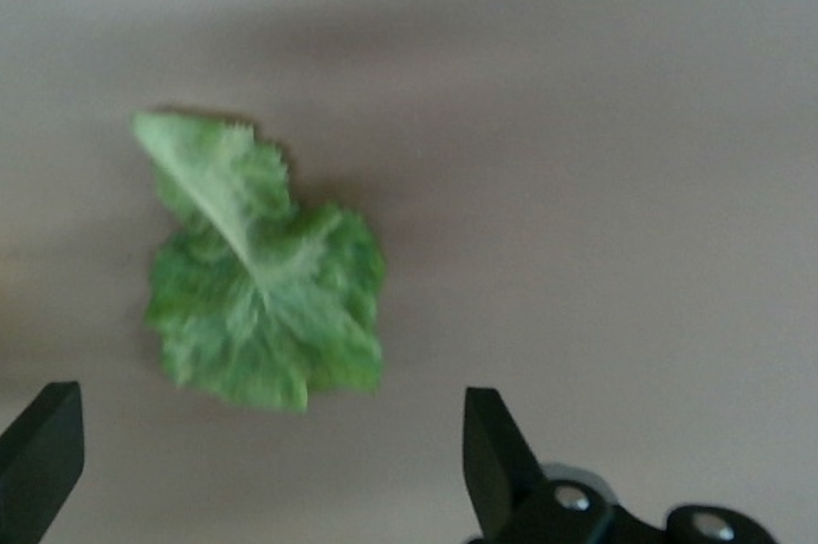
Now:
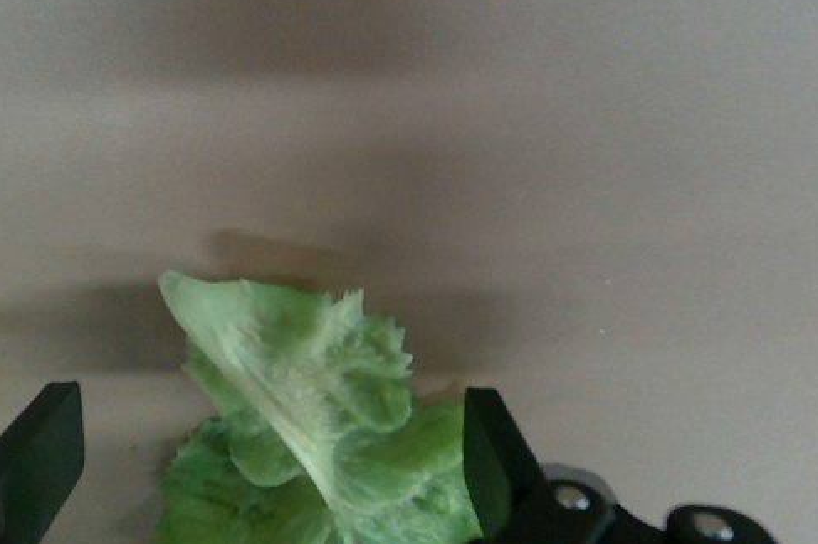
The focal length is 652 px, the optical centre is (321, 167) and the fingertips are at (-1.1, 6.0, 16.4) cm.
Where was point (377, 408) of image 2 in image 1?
[270, 202]
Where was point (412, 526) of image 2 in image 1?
[309, 291]
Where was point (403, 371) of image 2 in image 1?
[283, 177]
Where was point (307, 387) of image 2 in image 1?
[222, 186]
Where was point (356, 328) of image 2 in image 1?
[250, 148]
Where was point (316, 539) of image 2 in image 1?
[245, 296]
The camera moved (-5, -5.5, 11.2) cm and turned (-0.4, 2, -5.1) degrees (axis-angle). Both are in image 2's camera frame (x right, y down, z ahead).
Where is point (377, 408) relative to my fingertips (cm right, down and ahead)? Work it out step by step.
Match in image 1: (270, 202)
Lens distortion: small
Without the rotation = (270, 202) rotated by (0.4, -2, 5.1) degrees = (244, 192)
Parallax in y = 192 - 408 = -216 px
Pixels from centre = 192 - 167 = 25 px
Depth = (focal length * move down - pixels from centre * move ahead) / parallax = (652 * (-5.5) - 25 * 11.2) / (-216) = (-3586 - 280) / (-216) = -3866 / (-216) = 17.9 cm
Right of the camera = (x - centre x) * depth / focal length = (377 - 321) * 17.9 / 652 = 1.5 cm
Down from the camera = (y - centre y) * depth / focal length = (408 - 167) * 17.9 / 652 = 6.6 cm
From the fingertips = (right, down, depth) - fingertips = (1.5, 6.6, 17.9) - (-1.1, 6.0, 16.4) = (2.6, 0.6, 1.5) cm
Would closing now pinch that exact spot? maybe
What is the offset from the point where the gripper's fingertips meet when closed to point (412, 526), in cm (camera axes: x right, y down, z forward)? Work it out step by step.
Match in image 1: (309, 291)
Lens distortion: small
Without the rotation = (309, 291) rotated by (0.4, -2, 5.1) degrees = (275, 284)
Parallax in y = 284 - 526 = -242 px
Pixels from centre = 284 - 167 = 117 px
Depth = (focal length * move down - pixels from centre * move ahead) / parallax = (652 * (-5.5) - 117 * 11.2) / (-242) = (-3586 - 1310.4) / (-242) = -4896.4 / (-242) = 20.2 cm
Right of the camera = (x - centre x) * depth / focal length = (412 - 321) * 20.2 / 652 = 2.8 cm
Down from the camera = (y - centre y) * depth / focal length = (526 - 167) * 20.2 / 652 = 11.1 cm
From the fingertips = (right, down, depth) - fingertips = (2.8, 11.1, 20.2) - (-1.1, 6.0, 16.4) = (3.9, 5.1, 3.8) cm
Would closing now pinch that exact spot? no
